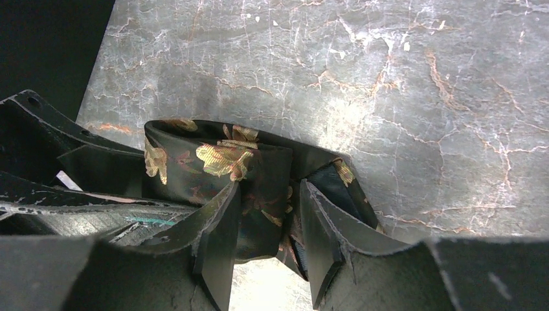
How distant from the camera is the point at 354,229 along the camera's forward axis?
0.275 ft

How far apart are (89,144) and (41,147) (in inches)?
1.04

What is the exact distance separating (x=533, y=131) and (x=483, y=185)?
29 millimetres

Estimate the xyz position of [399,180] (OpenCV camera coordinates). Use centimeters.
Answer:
(6.5, 1.2, 14.3)

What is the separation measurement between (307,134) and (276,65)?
0.05m

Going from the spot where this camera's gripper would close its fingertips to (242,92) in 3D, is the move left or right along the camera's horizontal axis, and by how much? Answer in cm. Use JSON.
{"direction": "left", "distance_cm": 1.9}

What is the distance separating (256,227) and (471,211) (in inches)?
4.14

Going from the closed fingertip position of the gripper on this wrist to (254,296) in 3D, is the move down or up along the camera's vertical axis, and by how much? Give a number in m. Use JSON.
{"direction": "down", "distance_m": 0.087}

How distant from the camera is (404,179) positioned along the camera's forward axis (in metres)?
0.14

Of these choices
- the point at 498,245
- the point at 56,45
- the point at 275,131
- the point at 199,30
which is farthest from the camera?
the point at 56,45

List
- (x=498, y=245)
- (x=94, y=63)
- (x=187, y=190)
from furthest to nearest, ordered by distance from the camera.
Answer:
(x=94, y=63)
(x=187, y=190)
(x=498, y=245)

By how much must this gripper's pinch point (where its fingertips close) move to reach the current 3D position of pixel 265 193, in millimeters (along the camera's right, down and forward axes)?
(-3, 3, 2)

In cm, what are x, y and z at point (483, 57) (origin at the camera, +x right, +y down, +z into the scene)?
(9.0, -4.2, 11.8)

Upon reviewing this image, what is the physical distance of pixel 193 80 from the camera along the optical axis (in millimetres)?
208

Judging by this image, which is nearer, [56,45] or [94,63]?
[56,45]

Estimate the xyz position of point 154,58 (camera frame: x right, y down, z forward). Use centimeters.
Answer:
(-9.7, -8.0, 22.8)

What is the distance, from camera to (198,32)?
0.654ft

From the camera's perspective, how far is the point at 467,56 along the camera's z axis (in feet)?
0.40

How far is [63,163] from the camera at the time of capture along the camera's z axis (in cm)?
17.2

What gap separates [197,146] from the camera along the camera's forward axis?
0.14m

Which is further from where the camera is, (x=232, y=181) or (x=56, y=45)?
(x=56, y=45)

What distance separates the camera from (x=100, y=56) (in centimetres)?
26.8

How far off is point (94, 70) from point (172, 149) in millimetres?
196

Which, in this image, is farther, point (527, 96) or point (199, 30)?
point (199, 30)

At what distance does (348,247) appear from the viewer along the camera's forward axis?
0.07 meters

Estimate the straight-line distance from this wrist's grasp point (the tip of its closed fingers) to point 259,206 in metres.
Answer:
0.01

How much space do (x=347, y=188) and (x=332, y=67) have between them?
0.219 ft
